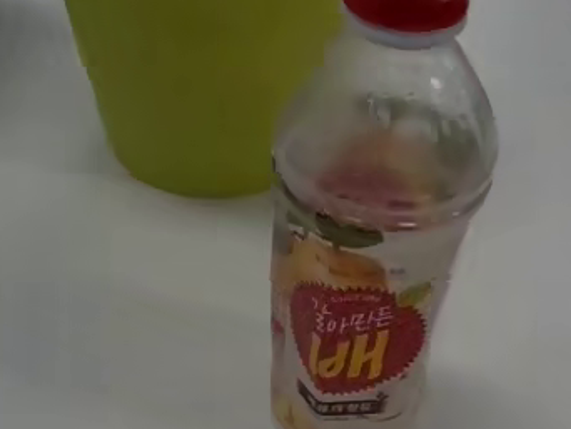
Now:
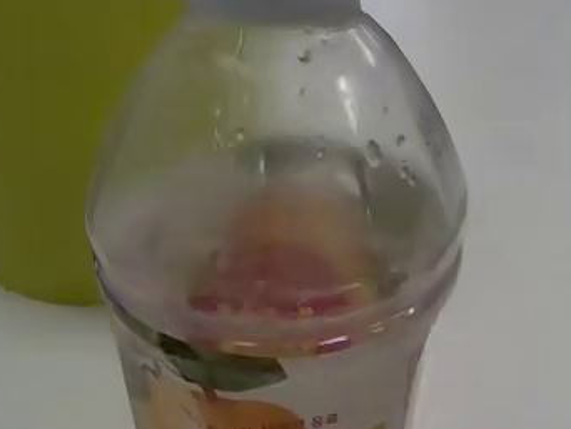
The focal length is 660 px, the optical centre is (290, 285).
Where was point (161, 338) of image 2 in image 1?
[316, 212]
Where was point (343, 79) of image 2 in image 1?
[435, 80]
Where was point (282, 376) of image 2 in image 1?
[379, 242]
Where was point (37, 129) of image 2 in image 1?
[187, 58]
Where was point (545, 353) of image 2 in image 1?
[560, 272]
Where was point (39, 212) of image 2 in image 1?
[176, 122]
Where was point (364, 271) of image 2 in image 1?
[432, 187]
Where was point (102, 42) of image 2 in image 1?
out of view
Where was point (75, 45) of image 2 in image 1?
out of view
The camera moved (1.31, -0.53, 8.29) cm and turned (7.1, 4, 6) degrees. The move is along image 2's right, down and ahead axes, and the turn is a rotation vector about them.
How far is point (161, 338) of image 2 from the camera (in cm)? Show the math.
In image 1: (316, 212)
Lens distortion: small
With the camera's turn undone = (316, 212) rotated by (-7.1, -4, -6) degrees = (266, 294)
Shift in x = 266 - 161 = 105 px
Pixels from centre = 266 - 290 = -24 px
Depth = (focal length * move right - pixels from centre * move ahead) / shift = (660 * 1.31 - (-24) * 8.29) / 105 = (864.6 - (-198.96)) / 105 = 1063.56 / 105 = 10.1 cm
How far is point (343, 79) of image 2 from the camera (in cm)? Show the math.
In image 1: (435, 80)
Lens distortion: small
With the camera's turn undone = (435, 80) rotated by (-7.1, -4, -6) degrees = (367, 158)
Shift in y = 158 - 79 = 79 px
Pixels from centre = 158 - 285 = -127 px
Depth = (focal length * move down - pixels from centre * move ahead) / shift = (660 * (-0.53) - (-127) * 8.29) / 79 = (-349.8 - (-1052.83)) / 79 = 703.03 / 79 = 8.9 cm
